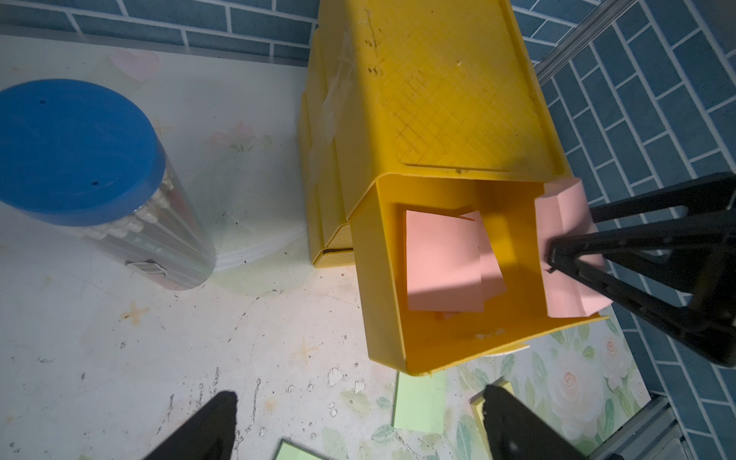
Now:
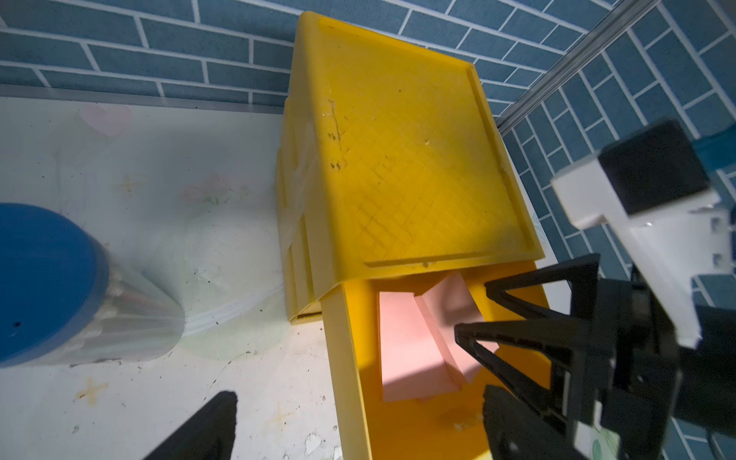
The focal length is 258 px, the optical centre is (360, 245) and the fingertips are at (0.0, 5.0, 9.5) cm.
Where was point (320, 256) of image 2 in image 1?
[354, 166]
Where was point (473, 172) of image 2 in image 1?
[504, 97]
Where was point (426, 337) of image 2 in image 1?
[450, 259]
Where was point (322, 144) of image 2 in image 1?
[359, 50]
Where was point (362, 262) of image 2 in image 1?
[399, 160]
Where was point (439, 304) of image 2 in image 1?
[465, 230]
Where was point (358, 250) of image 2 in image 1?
[395, 150]
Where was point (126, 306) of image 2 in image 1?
[176, 205]
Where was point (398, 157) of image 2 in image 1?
[431, 74]
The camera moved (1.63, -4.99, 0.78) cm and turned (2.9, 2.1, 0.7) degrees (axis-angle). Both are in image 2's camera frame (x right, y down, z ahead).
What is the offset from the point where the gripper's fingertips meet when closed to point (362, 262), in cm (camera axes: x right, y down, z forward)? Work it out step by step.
Match in image 1: (399, 160)
Lens distortion: small, but non-square pixels can throw off triangulation
Depth ≈ 15.3 cm
Right of the camera = (x - centre x) * depth / focal length = (362 - 360) * 15.3 / 258 = 0.1 cm
Down from the camera = (y - centre y) * depth / focal length = (262 - 245) * 15.3 / 258 = 1.0 cm
From the fingertips = (right, down, depth) - fingertips = (0.1, 1.0, 15.3) - (0.0, 5.0, 9.5) = (0.1, -4.0, 5.8) cm
Between the fingers? no
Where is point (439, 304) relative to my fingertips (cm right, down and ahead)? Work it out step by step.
Match in image 1: (465, 230)
Lens distortion: small, but non-square pixels can throw off triangulation
Depth ≈ 21.2 cm
Right of the camera ≈ 6.5 cm
Down from the camera ≈ 4.5 cm
From the fingertips = (right, down, depth) - fingertips = (6.5, 4.5, 21.2) - (0.0, 5.0, 9.5) = (6.5, -0.5, 11.7) cm
Between the fingers? no
